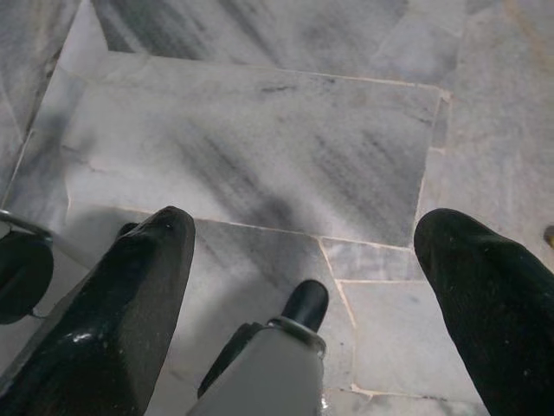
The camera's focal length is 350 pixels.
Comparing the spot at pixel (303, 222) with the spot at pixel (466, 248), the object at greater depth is the spot at pixel (303, 222).
